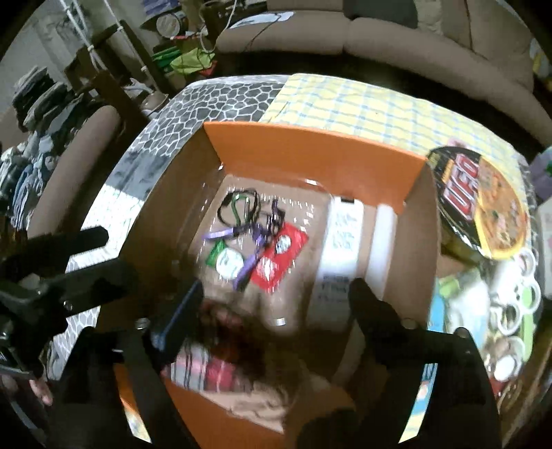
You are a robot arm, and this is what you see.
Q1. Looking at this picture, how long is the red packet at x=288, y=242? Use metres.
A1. Maybe 0.074 metres.

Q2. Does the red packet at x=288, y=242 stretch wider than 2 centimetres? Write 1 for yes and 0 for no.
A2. 1

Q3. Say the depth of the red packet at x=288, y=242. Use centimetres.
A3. It's roughly 22.7 centimetres from the lens.

